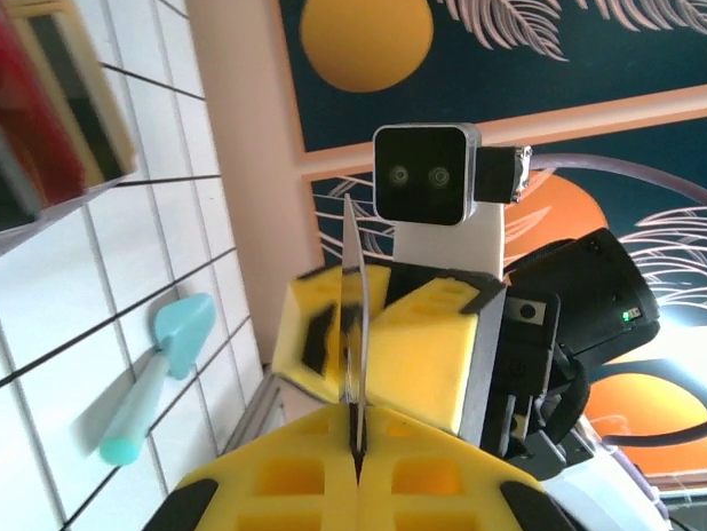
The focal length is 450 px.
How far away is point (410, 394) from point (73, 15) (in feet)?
0.830

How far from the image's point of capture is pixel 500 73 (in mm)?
627

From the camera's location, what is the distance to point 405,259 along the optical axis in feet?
0.677

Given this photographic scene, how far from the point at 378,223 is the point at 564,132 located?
29.4 centimetres

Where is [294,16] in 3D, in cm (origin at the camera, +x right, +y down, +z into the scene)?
(-8.2, -34.7, 62.5)

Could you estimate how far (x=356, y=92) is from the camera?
0.643 metres

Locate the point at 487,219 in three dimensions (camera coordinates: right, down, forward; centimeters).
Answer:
(5.7, -2.0, 19.2)

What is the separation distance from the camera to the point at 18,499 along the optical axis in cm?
24.5

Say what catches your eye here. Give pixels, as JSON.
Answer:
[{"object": "thin rectangular plastic credit card", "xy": [348, 251]}]

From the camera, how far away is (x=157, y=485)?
371mm

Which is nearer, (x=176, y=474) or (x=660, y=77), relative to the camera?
(x=176, y=474)

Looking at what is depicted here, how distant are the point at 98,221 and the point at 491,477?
0.360 m

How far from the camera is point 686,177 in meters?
0.637

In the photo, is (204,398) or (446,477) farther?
(204,398)

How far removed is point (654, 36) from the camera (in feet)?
1.970

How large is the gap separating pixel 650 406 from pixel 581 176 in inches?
15.32

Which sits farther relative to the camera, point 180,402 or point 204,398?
point 204,398

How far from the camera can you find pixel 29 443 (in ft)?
0.837
